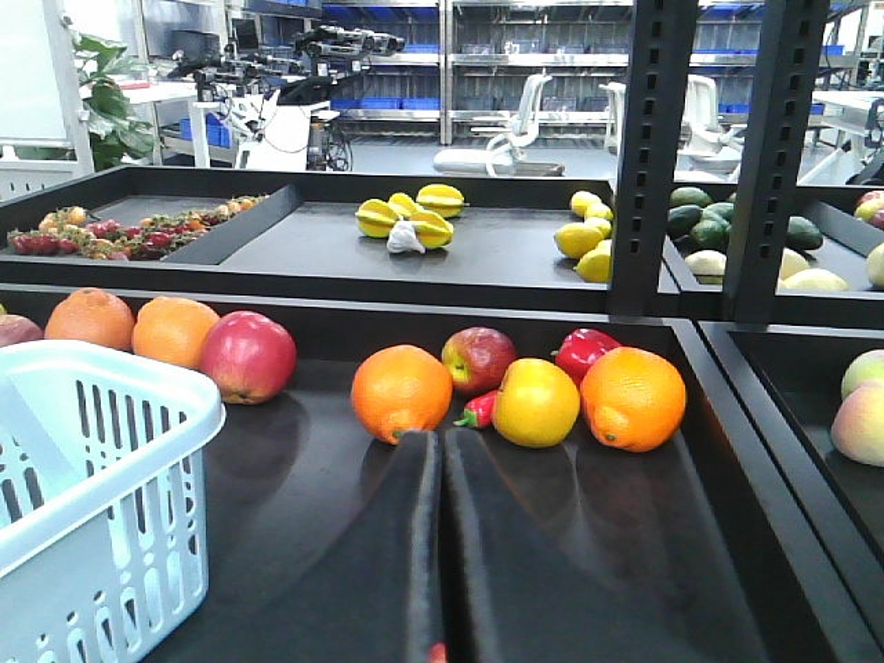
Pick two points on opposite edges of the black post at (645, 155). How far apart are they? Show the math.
Real size ≈ 6.2 cm
Endpoints: (620, 152), (676, 159)
Size in pixels = √((676 - 620)² + (159 - 152)²) = 56 px
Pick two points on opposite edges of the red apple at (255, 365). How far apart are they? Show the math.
Real size ≈ 9.3 cm
Endpoints: (214, 325), (280, 390)
Size in pixels = √((280 - 214)² + (390 - 325)²) = 93 px
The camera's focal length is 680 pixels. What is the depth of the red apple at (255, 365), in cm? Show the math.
Depth = focal length · real size / size in pixels = 680 · 9.3 / 93 = 68.0 cm
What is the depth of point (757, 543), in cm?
45.8
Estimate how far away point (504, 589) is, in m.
0.071
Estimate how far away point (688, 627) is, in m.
0.442
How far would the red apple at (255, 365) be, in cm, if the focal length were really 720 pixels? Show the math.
Depth = focal length · real size / size in pixels = 720 · 9.3 / 93 = 72.0 cm
